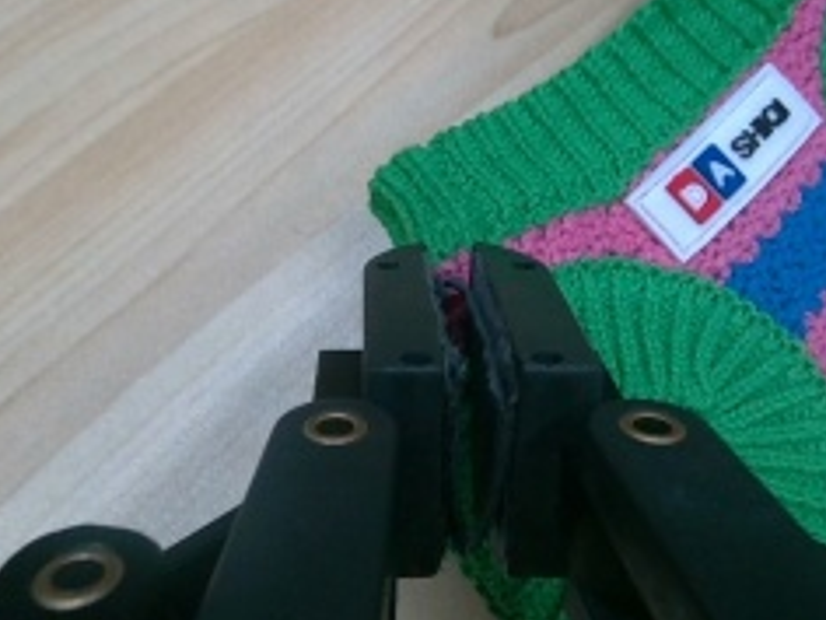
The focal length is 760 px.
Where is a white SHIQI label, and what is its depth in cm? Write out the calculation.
Position in the image: (726, 159)
Edges: (697, 133), (754, 190)
Size in pixels = sqrt((754 - 697)**2 + (190 - 133)**2) = 81 px
True size ~ 1.3 cm
Depth = focal length * true size / size in pixels = 760 * 1.3 / 81 = 12.2 cm
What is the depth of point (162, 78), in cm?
15.9
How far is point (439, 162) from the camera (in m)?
0.117
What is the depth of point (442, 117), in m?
0.154
